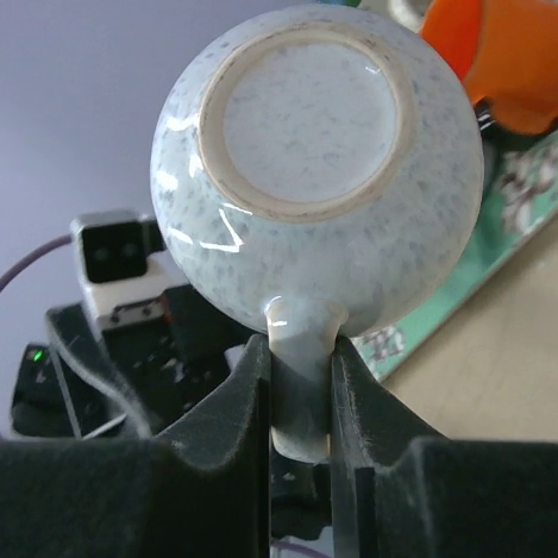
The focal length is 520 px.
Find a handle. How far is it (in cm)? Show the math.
Pixel: (305, 320)
Edges: (286, 455), (308, 298)
Apparent size = √((308 - 286)² + (455 - 298)²) = 159 px
Real size ≈ 3.9 cm
Distance from the camera = focal length × real size / apparent size = 520 × 3.9 / 159 = 12.8 cm
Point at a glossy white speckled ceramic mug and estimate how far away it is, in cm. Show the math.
Pixel: (319, 145)
Edges: (159, 118), (427, 296)
Apparent size = √((427 - 159)² + (296 - 118)²) = 322 px
Real size ≈ 7.9 cm
Distance from the camera = focal length × real size / apparent size = 520 × 7.9 / 322 = 12.8 cm
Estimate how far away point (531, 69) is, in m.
0.298
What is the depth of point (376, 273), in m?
0.120
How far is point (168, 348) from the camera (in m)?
0.325
